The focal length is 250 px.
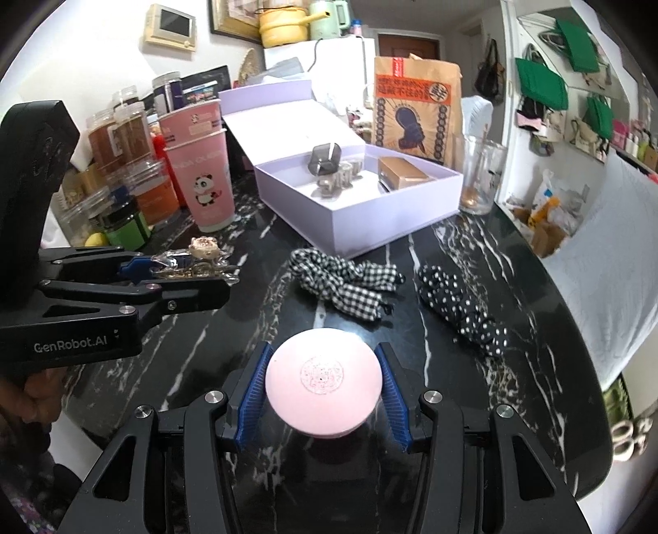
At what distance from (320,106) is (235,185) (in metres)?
0.27

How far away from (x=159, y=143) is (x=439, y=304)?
1.596 feet

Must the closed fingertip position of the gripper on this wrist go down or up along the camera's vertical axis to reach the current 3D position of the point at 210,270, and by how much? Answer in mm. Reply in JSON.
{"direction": "up", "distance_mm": 42}

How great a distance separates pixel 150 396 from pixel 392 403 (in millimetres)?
179

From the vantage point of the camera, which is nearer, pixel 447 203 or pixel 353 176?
pixel 447 203

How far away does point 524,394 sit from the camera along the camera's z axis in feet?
0.42

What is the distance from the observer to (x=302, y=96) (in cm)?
48.6

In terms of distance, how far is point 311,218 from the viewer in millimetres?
255

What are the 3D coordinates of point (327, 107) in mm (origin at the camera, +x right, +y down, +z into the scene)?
(8, -446, 540)

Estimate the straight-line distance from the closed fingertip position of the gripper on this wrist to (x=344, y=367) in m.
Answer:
0.03

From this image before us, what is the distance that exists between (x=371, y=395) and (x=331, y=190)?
0.33m

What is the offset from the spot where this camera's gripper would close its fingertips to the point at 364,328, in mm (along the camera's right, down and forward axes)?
(30, 0, 62)

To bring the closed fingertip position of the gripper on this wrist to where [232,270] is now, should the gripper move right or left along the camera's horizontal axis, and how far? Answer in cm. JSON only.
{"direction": "left", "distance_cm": 5.8}

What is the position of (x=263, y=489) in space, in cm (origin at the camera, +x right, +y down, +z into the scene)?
(-3.5, 12.0, 10.5)

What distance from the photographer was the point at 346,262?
222mm

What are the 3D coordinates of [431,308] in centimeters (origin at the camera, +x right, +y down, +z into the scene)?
(9.0, 2.4, 20.0)

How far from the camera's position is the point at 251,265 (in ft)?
0.86

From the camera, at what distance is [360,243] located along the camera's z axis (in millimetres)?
253

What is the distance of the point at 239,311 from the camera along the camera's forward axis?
214 millimetres

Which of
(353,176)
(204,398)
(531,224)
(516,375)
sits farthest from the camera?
(531,224)

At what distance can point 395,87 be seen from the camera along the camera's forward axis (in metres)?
0.33

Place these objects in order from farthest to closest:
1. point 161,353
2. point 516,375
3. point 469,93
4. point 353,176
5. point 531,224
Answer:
point 469,93, point 531,224, point 353,176, point 161,353, point 516,375

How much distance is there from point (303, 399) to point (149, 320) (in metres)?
0.07

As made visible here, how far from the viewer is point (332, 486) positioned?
0.11 meters

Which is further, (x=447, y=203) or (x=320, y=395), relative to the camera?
(x=447, y=203)

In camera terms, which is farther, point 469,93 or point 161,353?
point 469,93
